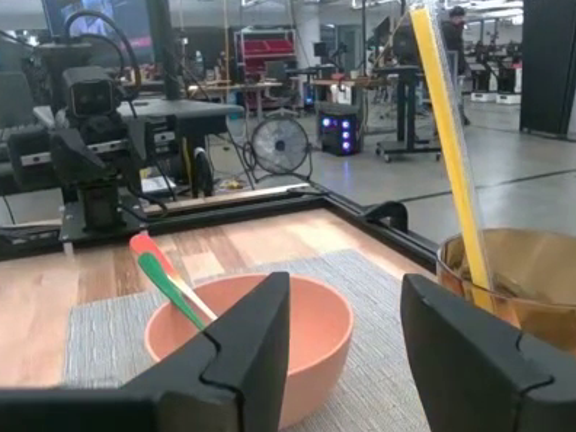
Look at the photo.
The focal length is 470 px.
> So how far away from us is point x=557, y=284 in this picture?
9.3 in.
> If I'm looking through this camera, how far away is point x=332, y=426?
12.8 in.
> Please determine how far apart point x=332, y=426 and point x=47, y=403 are.
12.6 in.
> Point x=269, y=88 or point x=172, y=314: which one is nearer the camera?
Point x=172, y=314.
> depth of point x=242, y=415
2.4 in.
> please estimate depth for point x=117, y=217
26.7 in.
